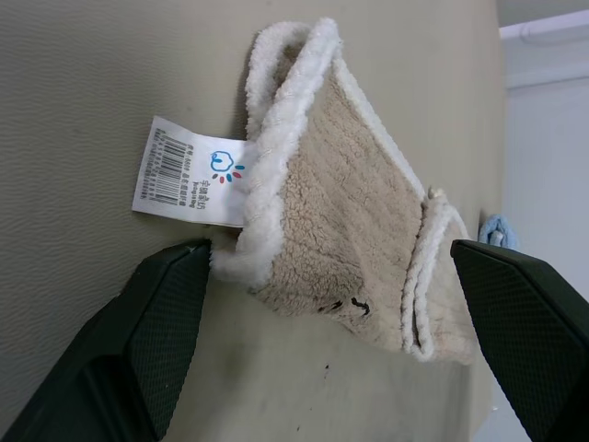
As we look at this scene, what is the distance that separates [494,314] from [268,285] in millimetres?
56

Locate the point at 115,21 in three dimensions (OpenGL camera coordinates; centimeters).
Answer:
(-4.4, 4.9, -8.6)

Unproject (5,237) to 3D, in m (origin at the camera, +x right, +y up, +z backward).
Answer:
(-0.055, -0.003, -0.068)

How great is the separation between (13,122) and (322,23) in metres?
0.09

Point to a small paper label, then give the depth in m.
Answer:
(189, 172), 0.097 m

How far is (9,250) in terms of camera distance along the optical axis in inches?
2.68

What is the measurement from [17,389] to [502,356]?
0.10 metres

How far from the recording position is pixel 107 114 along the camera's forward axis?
84mm

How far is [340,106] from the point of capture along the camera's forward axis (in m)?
0.14

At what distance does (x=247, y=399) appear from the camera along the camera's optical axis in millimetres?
123

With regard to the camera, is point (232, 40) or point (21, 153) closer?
point (21, 153)

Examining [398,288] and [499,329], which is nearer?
[499,329]

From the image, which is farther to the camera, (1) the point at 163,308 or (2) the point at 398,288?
(2) the point at 398,288

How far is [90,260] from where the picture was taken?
8.0 centimetres

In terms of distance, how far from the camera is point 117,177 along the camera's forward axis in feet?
0.28

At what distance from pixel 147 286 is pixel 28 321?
0.03 meters

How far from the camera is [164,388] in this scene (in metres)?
0.07

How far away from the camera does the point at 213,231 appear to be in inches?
4.23
